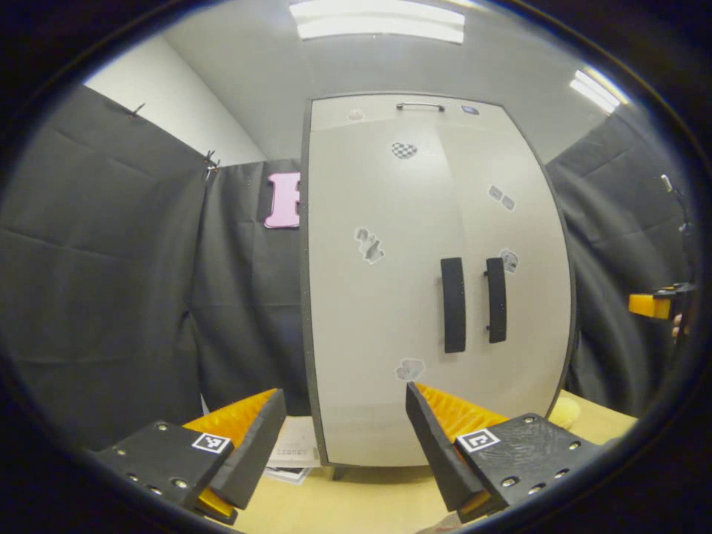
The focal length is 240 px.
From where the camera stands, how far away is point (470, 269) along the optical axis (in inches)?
13.18

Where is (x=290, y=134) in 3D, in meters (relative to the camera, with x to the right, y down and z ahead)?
(-0.659, -1.592, 2.068)

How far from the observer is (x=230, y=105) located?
1463 mm

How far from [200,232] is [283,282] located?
477 millimetres

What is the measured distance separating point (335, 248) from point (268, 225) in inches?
28.94

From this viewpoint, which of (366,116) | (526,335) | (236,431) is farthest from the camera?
(366,116)

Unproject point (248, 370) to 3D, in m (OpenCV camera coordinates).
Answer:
(-0.426, 0.474, 0.797)

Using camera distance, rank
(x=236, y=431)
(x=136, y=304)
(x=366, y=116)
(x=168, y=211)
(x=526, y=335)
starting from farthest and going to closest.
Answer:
(x=168, y=211)
(x=136, y=304)
(x=366, y=116)
(x=526, y=335)
(x=236, y=431)

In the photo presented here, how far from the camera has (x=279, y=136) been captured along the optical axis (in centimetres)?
208.5

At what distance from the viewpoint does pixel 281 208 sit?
1.020m

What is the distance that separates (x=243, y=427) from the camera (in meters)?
0.077

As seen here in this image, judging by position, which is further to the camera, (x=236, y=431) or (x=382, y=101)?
(x=382, y=101)

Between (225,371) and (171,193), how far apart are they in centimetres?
89.2

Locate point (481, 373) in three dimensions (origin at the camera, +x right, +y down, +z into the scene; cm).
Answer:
(20.7, 19.2, 30.9)

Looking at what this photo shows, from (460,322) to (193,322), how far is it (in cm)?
94.8

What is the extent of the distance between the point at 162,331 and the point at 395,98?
41.72 inches

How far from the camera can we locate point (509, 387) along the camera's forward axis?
0.296m

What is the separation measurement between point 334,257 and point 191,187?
100.8 cm

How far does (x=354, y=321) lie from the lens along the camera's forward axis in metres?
0.350

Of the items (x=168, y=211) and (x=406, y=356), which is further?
(x=168, y=211)

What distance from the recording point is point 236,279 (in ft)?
2.901

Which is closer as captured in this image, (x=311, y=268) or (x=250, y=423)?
(x=250, y=423)

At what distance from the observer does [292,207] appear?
3.383ft
